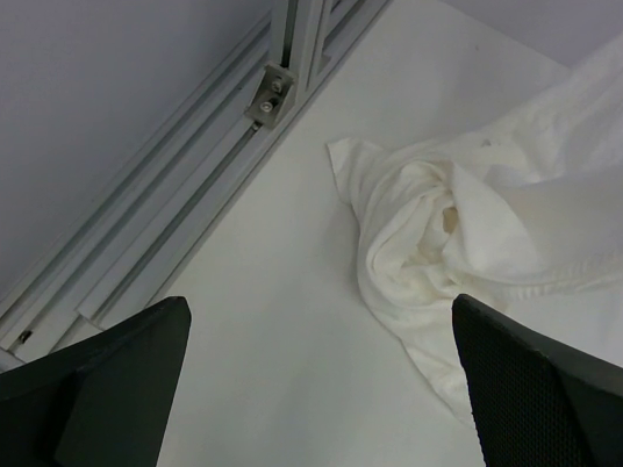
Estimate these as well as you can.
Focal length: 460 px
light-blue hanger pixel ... No light-blue hanger in view
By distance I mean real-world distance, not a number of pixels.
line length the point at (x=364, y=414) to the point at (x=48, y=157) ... 33.4 cm
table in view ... True
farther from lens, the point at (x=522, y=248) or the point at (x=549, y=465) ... The point at (x=522, y=248)
